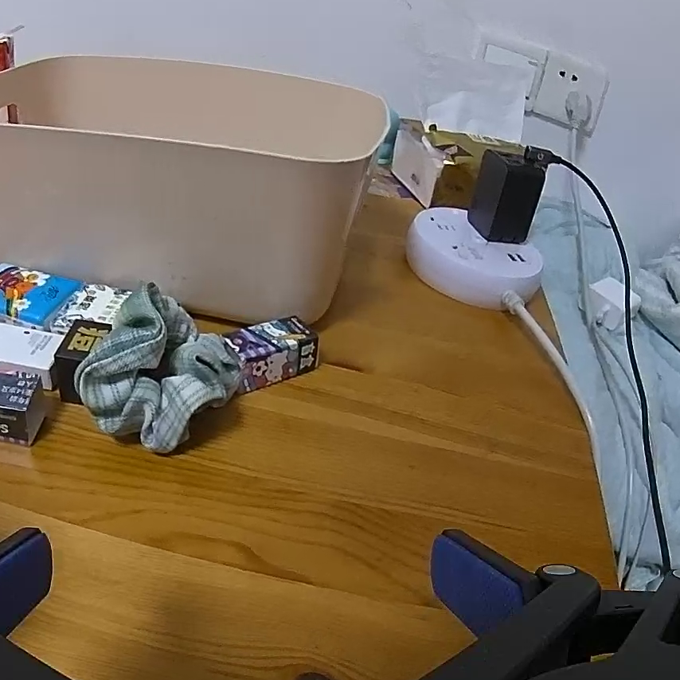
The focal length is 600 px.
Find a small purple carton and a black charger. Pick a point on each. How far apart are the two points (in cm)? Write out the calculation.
Small purple carton: at (274, 350), depth ~ 31.1 cm
Black charger: at (509, 195), depth ~ 39.9 cm
Offset across the image ~ 22.1 cm
Depth offset = 39.9 - 31.1 = 8.8 cm
Distance = sqrt(offset across the image**2 + depth offset**2) = sqrt(22.1**2 + 8.8**2) = 23.8 cm
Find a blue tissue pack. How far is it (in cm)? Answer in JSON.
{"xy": [19, 295], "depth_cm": 32.7}
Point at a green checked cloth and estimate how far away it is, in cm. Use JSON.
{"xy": [151, 379], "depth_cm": 26.8}
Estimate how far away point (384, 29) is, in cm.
58.8
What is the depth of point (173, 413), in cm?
26.4
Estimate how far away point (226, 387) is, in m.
0.292
